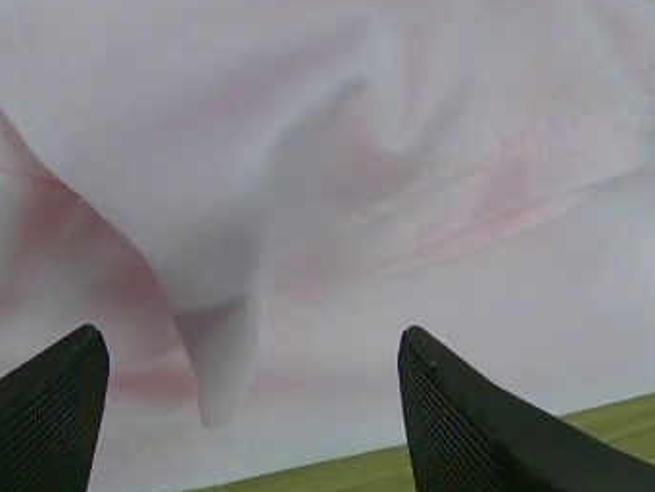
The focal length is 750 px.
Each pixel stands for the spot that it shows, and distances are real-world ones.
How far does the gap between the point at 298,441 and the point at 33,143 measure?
0.115 meters

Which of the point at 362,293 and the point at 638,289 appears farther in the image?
the point at 638,289

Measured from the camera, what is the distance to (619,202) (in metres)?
0.248

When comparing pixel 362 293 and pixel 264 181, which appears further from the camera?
pixel 362 293

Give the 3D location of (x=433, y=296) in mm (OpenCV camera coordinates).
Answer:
(32, 16, 233)

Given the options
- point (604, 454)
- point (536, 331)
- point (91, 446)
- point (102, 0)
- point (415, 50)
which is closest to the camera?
point (604, 454)

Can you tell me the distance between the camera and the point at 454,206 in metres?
0.226

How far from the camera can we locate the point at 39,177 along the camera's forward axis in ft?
0.556

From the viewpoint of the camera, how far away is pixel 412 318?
9.13 inches

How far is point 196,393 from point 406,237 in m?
0.075

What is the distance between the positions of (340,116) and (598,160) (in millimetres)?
89

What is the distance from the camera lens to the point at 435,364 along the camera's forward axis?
11.9 centimetres

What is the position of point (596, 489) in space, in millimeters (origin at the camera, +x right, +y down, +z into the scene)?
(25, 23, 72)

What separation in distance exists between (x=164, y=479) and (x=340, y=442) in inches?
2.13

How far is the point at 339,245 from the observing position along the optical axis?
21.6 centimetres

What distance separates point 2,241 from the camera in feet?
0.580

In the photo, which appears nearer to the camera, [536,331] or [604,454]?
[604,454]

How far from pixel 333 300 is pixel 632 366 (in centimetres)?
11.9

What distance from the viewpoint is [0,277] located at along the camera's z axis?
0.598 ft

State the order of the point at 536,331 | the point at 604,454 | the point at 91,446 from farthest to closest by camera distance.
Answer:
the point at 536,331, the point at 91,446, the point at 604,454

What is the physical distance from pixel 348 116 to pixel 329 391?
8.3cm

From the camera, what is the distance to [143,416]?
201 mm

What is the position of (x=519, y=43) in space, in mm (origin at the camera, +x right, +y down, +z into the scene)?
(54, -57, 214)
